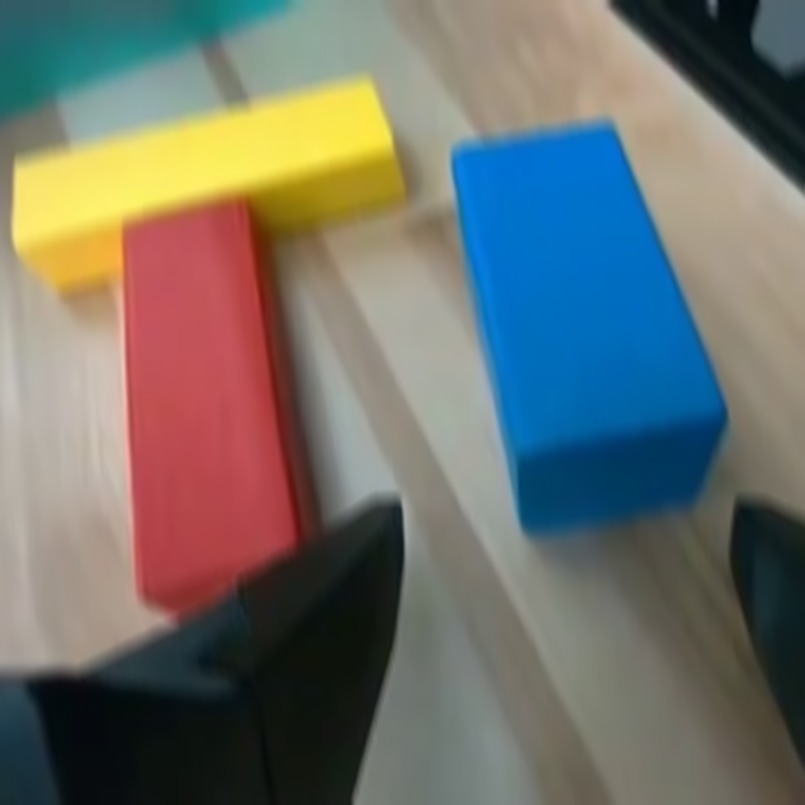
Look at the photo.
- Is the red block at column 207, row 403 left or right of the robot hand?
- Left
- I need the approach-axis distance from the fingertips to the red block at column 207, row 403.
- ~0.5in
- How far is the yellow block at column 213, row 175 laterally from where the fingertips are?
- Left by 2.7in
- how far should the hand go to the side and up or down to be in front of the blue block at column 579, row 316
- Right by 0.0in, up by 1.3in
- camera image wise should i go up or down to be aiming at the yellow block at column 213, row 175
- Up
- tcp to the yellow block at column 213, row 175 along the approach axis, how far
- ~2.0in
